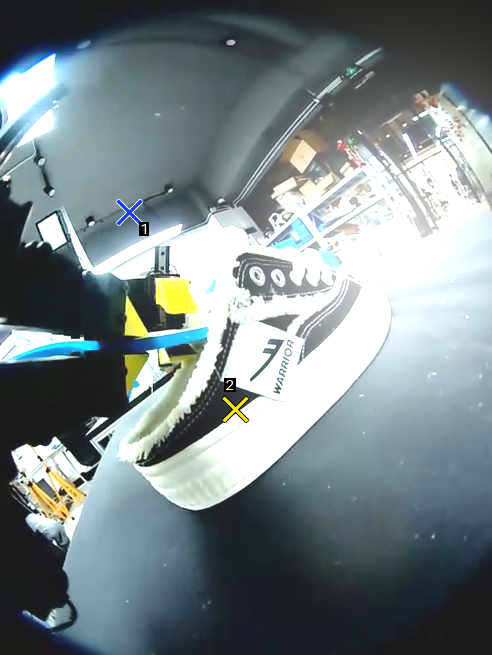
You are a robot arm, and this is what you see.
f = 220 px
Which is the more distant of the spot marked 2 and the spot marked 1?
the spot marked 1
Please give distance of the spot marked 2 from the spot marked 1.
approx. 4080 millimetres
